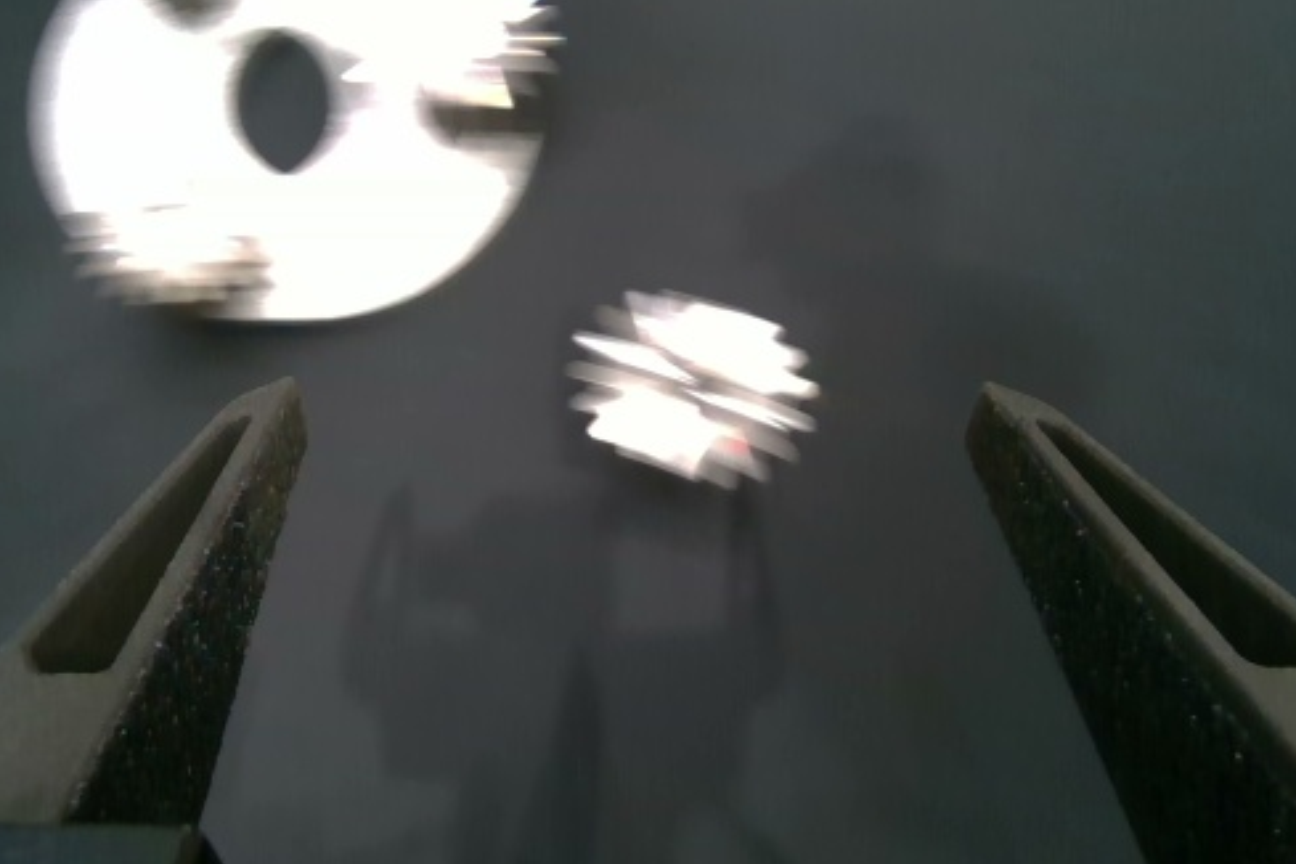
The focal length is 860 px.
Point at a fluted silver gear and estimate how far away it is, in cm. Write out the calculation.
Location: (695, 393)
Opposite edges: (665, 468), (719, 307)
Apparent span = √((719 − 665)² + (468 − 307)²) = 170 px
Physical span ≈ 4.7 cm
Distance from the camera = focal length × physical span / apparent span = 860 × 4.7 / 170 = 23.8 cm
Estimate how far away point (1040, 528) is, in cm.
10.7
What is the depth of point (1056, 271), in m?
0.27
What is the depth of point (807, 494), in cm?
26.2
